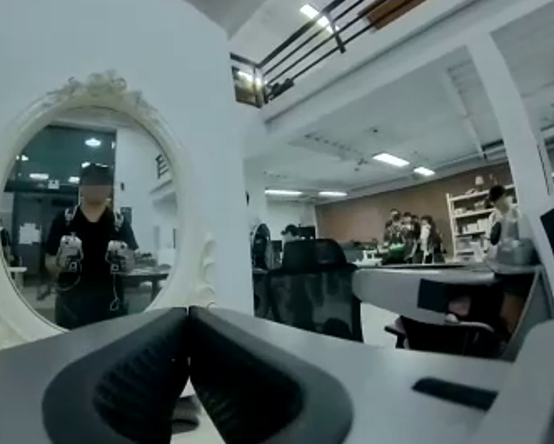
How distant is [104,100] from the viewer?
0.49 m

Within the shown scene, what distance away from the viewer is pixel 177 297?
1.964 feet

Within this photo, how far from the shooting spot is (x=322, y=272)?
152.8 centimetres

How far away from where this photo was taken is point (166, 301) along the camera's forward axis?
575 mm

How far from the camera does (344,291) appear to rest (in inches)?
60.46

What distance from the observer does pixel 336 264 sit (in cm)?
156.5

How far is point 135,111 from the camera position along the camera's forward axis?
0.56 m
